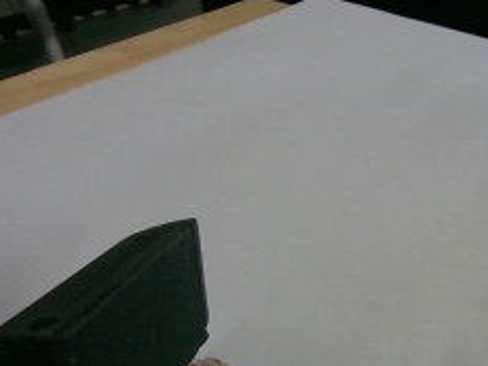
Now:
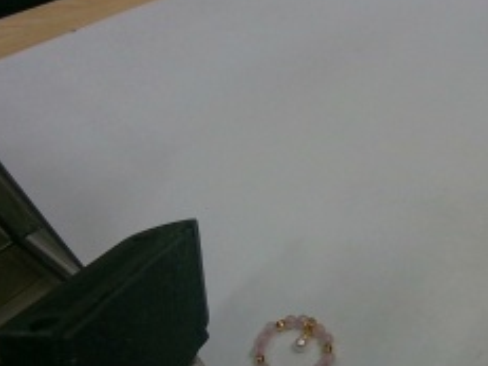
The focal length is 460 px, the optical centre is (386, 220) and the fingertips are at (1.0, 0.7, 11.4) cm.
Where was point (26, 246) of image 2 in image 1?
out of view
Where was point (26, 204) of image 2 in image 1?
out of view
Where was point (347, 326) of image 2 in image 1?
[251, 363]
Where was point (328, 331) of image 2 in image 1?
out of view
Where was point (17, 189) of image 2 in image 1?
out of view
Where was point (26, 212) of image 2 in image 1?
out of view
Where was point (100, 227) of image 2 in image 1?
[14, 301]
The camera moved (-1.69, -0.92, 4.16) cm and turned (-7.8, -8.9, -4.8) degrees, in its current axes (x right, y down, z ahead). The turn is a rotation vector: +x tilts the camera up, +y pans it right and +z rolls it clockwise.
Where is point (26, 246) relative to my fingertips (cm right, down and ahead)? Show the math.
Match in image 1: out of view, so can't triangulate
Estimated depth ≈ 14.0 cm
Right of the camera = (x − centre x) × depth ÷ focal length = (26 − 386) × 14.0 ÷ 460 = -11.0 cm
Down from the camera = (y − centre y) × depth ÷ focal length = (246 − 220) × 14.0 ÷ 460 = 0.8 cm
From the fingertips = (right, down, depth) − fingertips = (-11.0, 0.8, 14.0) − (1.0, 0.7, 11.4) = (-12.0, 0.1, 2.6) cm
Between the fingers? no
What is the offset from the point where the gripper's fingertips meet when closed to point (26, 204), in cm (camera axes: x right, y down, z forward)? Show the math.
Match in image 1: out of view, so can't triangulate
Estimated depth ≈ 13.4 cm
Right of the camera = (x − centre x) × depth ÷ focal length = (26 − 386) × 13.4 ÷ 460 = -10.5 cm
Down from the camera = (y − centre y) × depth ÷ focal length = (204 − 220) × 13.4 ÷ 460 = -0.5 cm
From the fingertips = (right, down, depth) − fingertips = (-10.5, -0.5, 13.4) − (1.0, 0.7, 11.4) = (-11.5, -1.2, 2.0) cm
Between the fingers? no
